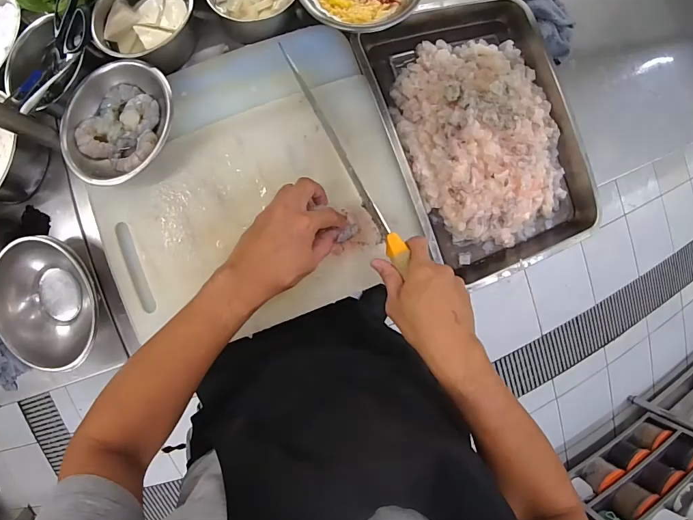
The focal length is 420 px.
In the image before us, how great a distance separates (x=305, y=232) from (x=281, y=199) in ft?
0.15

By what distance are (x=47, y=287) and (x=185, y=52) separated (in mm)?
383

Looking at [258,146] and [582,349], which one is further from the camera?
[582,349]

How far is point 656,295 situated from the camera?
1773 millimetres

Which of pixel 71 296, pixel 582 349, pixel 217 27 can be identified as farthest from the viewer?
pixel 582 349

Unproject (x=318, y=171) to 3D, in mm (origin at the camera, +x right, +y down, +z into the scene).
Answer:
(-34, -107, 502)

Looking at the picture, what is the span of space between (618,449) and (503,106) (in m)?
1.69

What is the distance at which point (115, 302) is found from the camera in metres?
0.52

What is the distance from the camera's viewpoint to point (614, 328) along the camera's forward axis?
5.757 feet

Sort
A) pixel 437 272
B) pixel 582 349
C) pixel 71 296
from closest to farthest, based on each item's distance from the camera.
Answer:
pixel 437 272
pixel 71 296
pixel 582 349

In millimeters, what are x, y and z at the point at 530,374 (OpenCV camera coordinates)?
(863, 546, 1790)

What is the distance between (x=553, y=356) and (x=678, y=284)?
941 millimetres

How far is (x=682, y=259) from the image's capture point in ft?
5.79

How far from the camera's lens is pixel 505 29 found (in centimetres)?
55.6

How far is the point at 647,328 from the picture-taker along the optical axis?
175.3 centimetres

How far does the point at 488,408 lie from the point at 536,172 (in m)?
0.33

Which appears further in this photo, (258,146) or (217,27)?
(217,27)

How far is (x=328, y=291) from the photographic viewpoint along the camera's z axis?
511mm

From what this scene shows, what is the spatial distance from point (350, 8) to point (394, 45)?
0.11 m

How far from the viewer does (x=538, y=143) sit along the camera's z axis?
0.55 metres

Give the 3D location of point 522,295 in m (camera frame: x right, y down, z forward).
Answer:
(0.706, 0.146, 1.577)

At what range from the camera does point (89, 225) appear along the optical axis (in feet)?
1.64

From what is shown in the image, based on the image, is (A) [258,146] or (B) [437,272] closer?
(B) [437,272]
